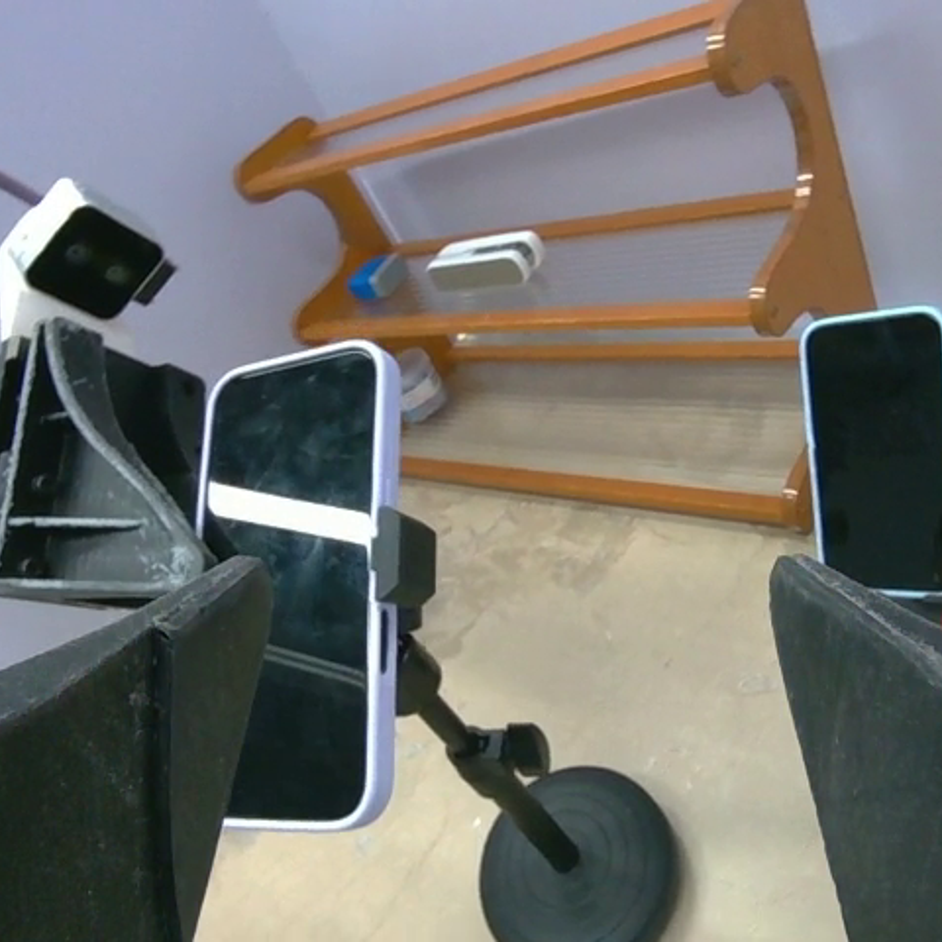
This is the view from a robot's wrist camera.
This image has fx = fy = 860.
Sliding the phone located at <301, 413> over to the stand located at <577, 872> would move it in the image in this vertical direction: down.
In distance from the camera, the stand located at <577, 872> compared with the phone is farther.
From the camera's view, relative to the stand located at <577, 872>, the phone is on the left.
